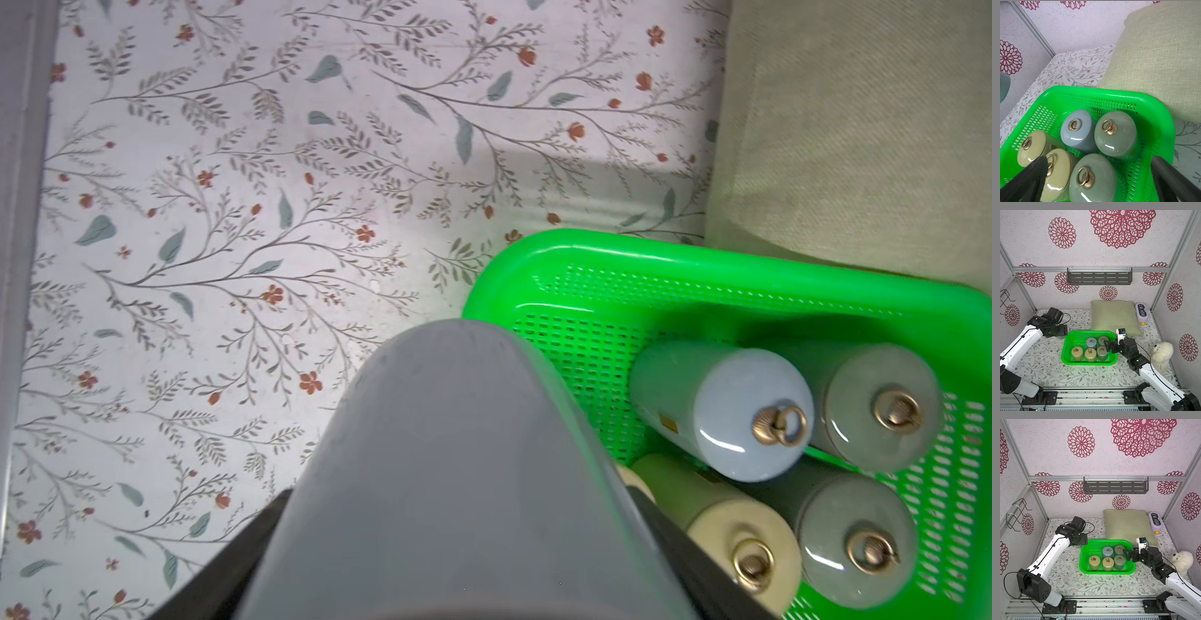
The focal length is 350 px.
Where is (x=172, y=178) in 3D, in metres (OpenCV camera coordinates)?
(-0.266, -0.101, 0.269)

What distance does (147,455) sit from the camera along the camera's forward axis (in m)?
0.27

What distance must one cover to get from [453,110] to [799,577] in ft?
1.27

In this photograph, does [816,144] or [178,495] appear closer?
[816,144]

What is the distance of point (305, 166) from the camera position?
28.2 centimetres

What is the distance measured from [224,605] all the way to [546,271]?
204 millimetres

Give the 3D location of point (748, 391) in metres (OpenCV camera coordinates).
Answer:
(0.153, 0.047, 0.228)

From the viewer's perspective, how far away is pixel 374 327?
11.44 inches

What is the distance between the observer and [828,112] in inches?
9.08

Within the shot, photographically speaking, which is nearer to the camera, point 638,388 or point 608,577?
point 608,577

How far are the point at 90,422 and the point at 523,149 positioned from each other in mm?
413

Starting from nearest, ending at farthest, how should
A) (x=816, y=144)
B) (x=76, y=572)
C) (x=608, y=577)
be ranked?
(x=608, y=577) < (x=816, y=144) < (x=76, y=572)

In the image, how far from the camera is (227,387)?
0.906 ft

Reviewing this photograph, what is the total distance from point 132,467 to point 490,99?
1.345ft

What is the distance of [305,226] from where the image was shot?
0.28 meters

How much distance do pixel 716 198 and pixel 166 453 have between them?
0.47m

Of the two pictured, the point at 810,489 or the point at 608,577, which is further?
the point at 810,489

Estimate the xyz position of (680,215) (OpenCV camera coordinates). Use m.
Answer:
(0.161, -0.078, 0.323)

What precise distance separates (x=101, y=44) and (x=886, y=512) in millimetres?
650

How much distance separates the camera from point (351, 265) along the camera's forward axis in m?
0.29

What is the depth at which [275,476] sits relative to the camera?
28.1cm

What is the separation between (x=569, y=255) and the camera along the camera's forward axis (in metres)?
0.22

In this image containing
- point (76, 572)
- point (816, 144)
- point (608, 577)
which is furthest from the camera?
point (76, 572)
